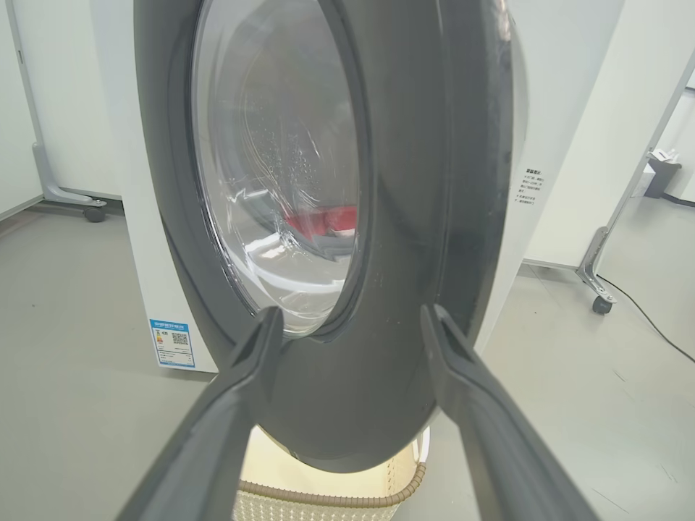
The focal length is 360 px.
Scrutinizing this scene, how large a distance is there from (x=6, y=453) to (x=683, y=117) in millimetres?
3285

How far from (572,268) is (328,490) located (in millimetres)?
1005

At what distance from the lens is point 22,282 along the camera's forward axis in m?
0.743

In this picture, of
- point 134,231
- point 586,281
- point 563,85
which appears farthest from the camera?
point 586,281

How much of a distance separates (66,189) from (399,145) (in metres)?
1.180

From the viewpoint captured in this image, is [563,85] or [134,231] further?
[134,231]

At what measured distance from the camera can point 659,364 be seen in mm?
834

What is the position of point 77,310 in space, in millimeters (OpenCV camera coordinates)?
(-542, 102, 700)

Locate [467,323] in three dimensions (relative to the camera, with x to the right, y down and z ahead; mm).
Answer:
(47, 25, 140)

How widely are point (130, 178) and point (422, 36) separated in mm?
431

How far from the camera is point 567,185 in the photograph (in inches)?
38.57

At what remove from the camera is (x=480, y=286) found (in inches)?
5.32

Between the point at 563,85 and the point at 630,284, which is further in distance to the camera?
the point at 630,284

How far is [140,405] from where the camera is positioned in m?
0.553

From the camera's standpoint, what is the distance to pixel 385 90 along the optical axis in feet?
0.425

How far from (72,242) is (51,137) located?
0.927 ft

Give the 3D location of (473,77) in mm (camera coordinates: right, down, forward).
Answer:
(41, -58, 112)

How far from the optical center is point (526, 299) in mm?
1001

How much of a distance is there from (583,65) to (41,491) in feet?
2.661

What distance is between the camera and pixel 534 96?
0.379 metres

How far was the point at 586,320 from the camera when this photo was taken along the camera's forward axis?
0.955 metres

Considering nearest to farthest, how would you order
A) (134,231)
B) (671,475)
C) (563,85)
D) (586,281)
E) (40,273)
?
(563,85)
(134,231)
(671,475)
(40,273)
(586,281)

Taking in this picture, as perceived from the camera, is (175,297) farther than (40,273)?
No
